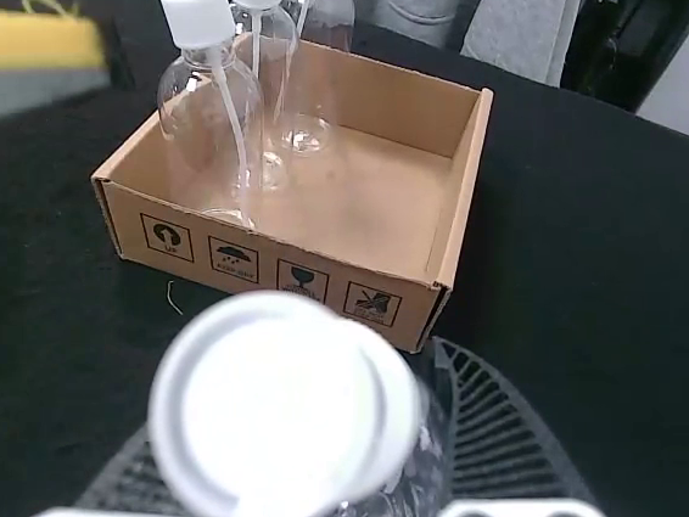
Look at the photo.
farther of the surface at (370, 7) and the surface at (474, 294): The surface at (370, 7)
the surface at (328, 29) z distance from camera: 28.8 centimetres
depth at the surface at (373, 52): 40.7 centimetres
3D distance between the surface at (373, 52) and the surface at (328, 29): 12.7 centimetres
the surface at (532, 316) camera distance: 27.8 centimetres
